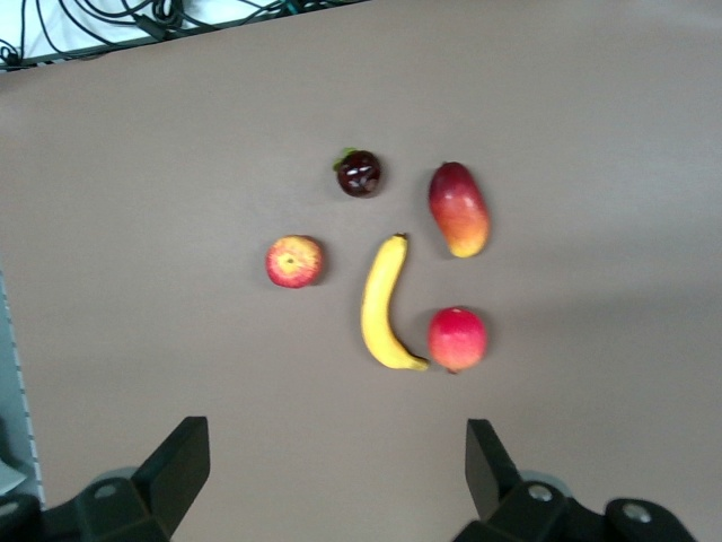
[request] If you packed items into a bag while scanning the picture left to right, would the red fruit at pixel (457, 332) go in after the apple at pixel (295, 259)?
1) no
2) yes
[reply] 2) yes
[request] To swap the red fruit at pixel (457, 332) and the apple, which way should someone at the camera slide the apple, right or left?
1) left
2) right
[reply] 2) right
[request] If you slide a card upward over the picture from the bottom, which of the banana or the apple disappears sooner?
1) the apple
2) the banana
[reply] 2) the banana
